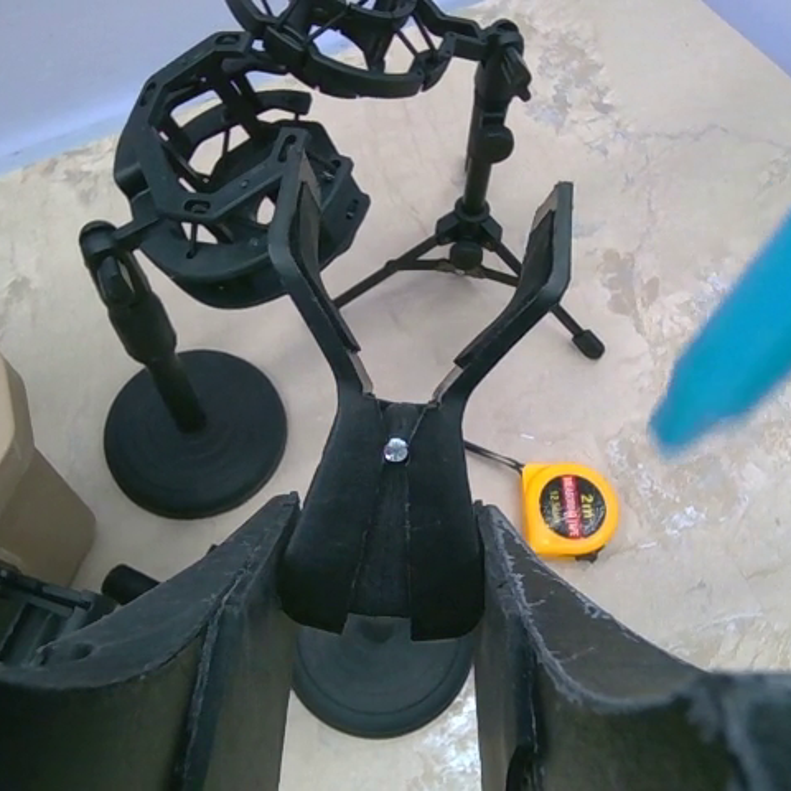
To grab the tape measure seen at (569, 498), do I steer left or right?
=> Right, I think.
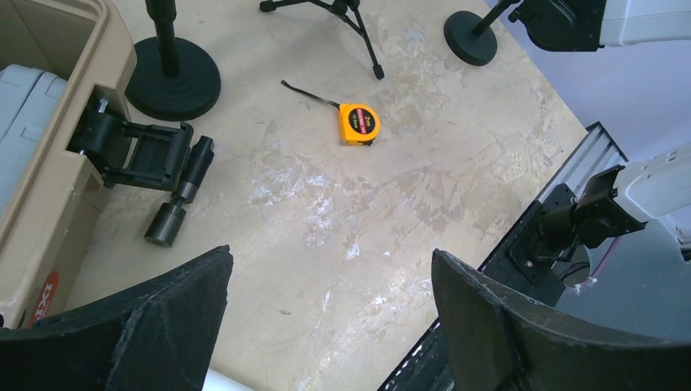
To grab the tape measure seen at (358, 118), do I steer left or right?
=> Right, I think.
